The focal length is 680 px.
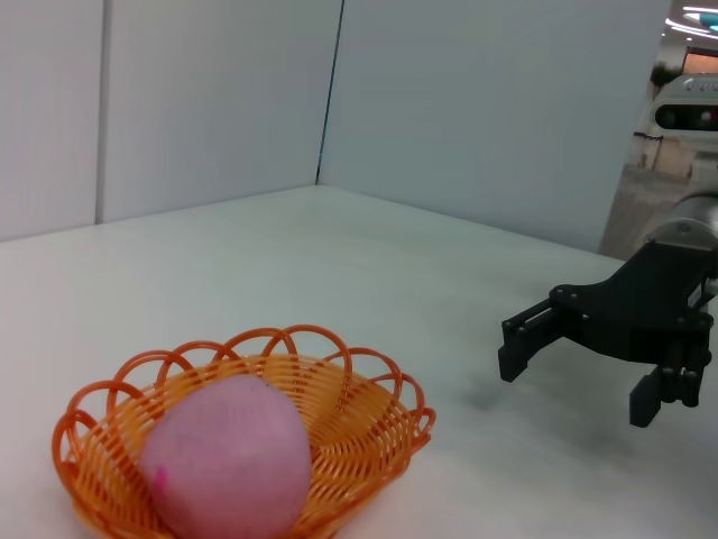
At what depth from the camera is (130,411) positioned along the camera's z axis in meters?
0.274

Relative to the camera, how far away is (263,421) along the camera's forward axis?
0.248m

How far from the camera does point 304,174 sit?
0.867 metres

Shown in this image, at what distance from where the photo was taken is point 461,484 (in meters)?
0.314

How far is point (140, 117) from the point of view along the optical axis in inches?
23.80

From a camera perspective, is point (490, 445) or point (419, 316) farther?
point (419, 316)

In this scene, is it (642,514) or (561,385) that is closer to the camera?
(642,514)

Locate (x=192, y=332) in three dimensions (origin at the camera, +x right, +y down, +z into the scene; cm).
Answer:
(-9.9, 3.8, 42.6)

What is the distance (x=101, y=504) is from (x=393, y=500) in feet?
0.401

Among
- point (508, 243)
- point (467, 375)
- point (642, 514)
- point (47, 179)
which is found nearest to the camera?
point (642, 514)

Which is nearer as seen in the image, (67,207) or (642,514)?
(642,514)

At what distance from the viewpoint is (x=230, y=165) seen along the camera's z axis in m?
0.734

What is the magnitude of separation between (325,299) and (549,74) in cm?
42.6

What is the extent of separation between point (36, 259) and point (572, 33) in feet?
1.930

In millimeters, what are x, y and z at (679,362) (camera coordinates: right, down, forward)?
(150, 41, 317)

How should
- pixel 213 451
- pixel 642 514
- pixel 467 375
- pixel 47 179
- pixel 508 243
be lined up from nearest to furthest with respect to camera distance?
pixel 213 451 < pixel 642 514 < pixel 467 375 < pixel 47 179 < pixel 508 243

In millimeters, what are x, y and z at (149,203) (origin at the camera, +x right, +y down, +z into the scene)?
(-190, -65, 648)

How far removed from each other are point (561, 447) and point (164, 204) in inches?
17.79

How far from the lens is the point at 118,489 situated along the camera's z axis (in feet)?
0.814

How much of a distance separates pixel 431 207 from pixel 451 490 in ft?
1.908

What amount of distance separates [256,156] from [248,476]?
0.575 metres

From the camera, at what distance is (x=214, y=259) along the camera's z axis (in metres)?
0.562

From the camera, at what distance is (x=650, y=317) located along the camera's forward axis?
33.2cm
